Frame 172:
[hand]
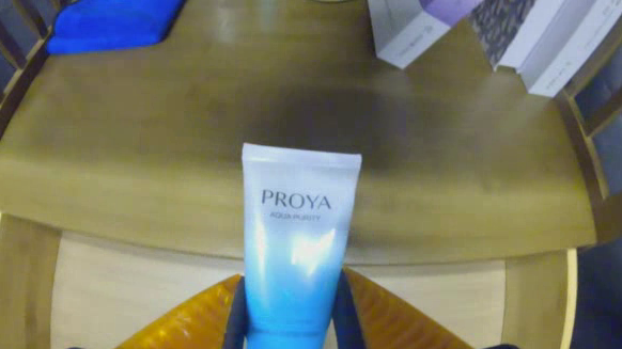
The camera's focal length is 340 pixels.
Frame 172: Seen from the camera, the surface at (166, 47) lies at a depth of 10.3 in.
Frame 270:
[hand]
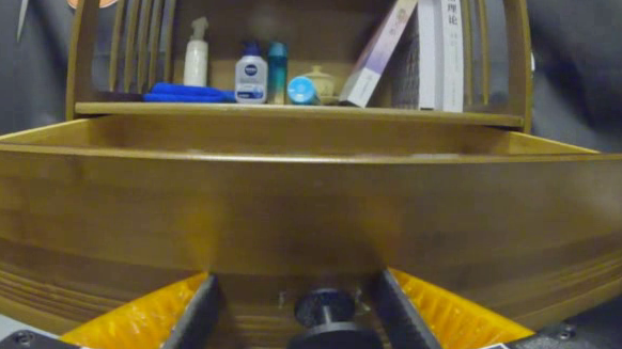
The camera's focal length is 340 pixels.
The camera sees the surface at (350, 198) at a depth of 5.3 in.
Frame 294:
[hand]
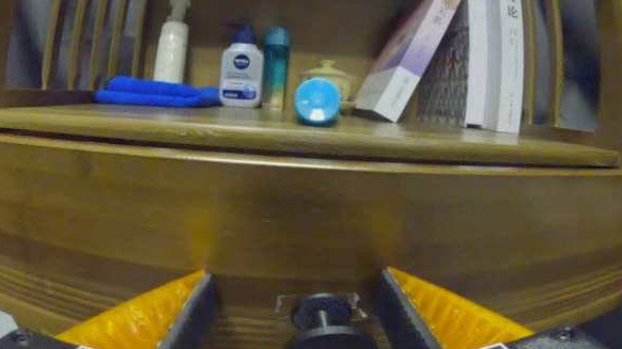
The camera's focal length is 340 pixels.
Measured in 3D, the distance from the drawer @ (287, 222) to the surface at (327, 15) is 17.8 in.
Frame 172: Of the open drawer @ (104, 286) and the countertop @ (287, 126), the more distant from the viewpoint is the open drawer.
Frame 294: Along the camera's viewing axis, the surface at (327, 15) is 18.9 in out.
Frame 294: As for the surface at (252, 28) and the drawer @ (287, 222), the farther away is the surface at (252, 28).
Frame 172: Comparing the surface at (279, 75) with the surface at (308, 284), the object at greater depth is the surface at (279, 75).
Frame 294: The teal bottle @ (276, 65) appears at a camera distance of 18.6 in.
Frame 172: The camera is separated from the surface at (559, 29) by 7.9 in.
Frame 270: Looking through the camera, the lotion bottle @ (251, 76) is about 23.9 in away.
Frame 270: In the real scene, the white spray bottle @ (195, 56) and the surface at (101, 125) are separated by 13.1 in, point to point.
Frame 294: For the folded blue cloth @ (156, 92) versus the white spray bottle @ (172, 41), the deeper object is the white spray bottle.
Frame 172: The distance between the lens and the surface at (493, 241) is 8.0 in.
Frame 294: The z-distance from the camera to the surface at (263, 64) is 18.6 in.
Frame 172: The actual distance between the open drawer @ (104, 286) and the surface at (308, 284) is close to 10.7 in.
